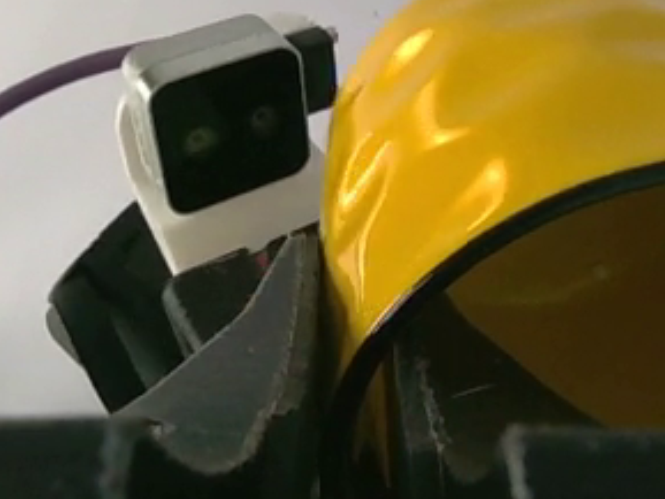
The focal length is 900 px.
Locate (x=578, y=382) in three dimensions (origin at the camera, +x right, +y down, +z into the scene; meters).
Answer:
(0.046, 0.025, 0.170)

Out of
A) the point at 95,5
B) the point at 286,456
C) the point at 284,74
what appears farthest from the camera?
the point at 95,5

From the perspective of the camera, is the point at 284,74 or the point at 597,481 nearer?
the point at 597,481

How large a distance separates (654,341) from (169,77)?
131 millimetres

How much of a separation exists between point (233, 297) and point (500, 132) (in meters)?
0.116

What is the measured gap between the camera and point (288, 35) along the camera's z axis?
242mm

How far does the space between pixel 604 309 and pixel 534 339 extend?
0.048 feet

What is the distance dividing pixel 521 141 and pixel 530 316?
0.075 meters

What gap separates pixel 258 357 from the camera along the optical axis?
0.097m

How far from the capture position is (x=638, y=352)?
0.170 meters

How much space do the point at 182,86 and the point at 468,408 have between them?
0.534 ft

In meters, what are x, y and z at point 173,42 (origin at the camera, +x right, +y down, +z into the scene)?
(-0.043, -0.056, 0.241)

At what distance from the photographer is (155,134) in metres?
0.231

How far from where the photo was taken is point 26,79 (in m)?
0.770

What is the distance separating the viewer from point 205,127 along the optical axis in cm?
23.7

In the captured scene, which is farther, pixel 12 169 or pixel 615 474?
pixel 12 169

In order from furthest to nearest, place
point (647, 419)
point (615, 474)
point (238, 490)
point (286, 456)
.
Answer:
1. point (647, 419)
2. point (286, 456)
3. point (238, 490)
4. point (615, 474)

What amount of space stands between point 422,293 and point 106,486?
7.3cm

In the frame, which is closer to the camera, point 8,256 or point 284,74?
point 284,74

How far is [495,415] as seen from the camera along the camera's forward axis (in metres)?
0.081

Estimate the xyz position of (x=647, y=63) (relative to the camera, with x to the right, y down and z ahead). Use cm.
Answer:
(4.2, -2.5, 11.7)

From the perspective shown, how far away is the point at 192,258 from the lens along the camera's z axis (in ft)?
0.831

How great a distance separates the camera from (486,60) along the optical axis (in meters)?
0.128
